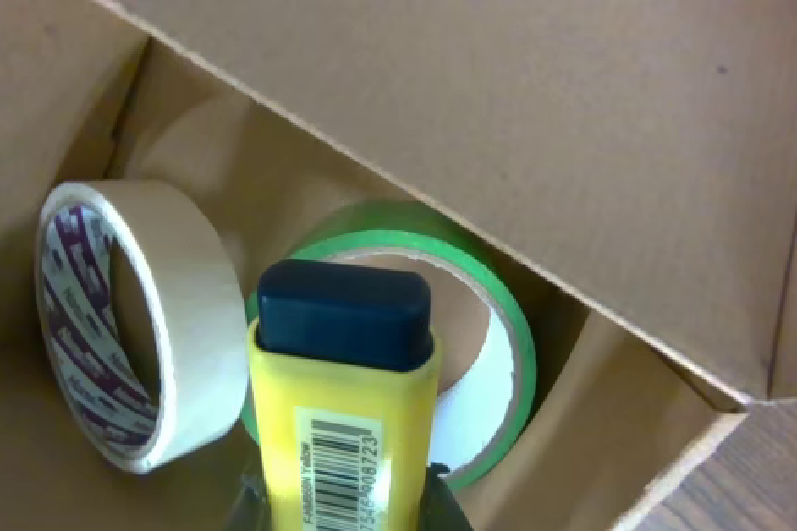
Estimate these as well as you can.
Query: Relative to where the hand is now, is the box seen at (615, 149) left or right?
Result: Right
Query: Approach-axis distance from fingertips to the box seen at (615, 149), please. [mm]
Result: 37 mm
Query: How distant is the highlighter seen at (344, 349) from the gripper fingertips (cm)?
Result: 4.0 cm
